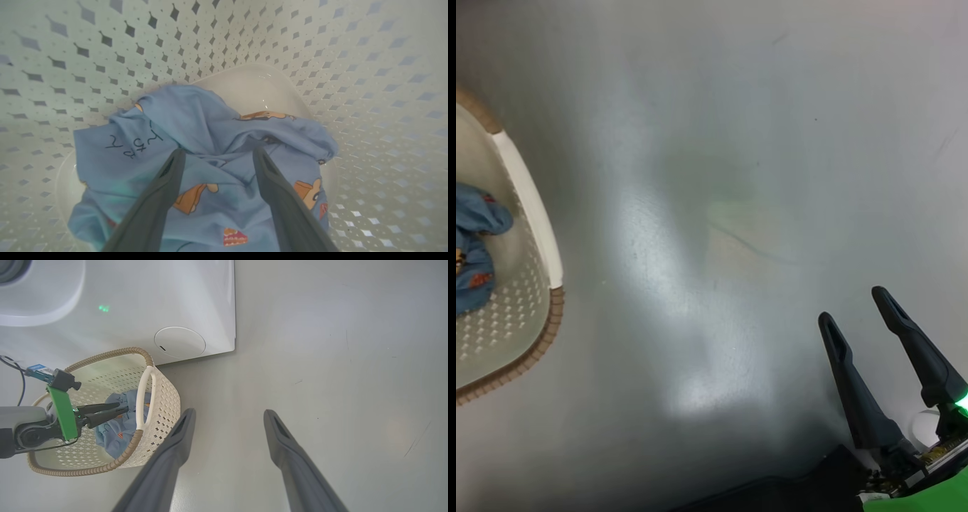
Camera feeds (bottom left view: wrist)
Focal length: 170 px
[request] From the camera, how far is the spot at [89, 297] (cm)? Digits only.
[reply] 25.3
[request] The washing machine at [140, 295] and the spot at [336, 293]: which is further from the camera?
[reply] spot at [336, 293]
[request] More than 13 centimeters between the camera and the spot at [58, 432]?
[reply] Yes.
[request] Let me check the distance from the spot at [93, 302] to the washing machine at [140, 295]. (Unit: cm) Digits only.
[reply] 8.1
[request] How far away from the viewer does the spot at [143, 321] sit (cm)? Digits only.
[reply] 30.3
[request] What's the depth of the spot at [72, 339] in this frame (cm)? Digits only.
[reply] 34.2
